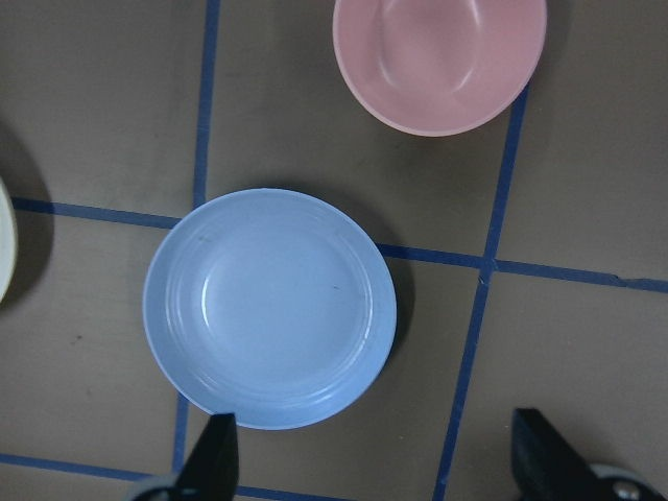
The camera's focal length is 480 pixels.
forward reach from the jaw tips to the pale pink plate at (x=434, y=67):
0.214 meters
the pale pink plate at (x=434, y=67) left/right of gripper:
right
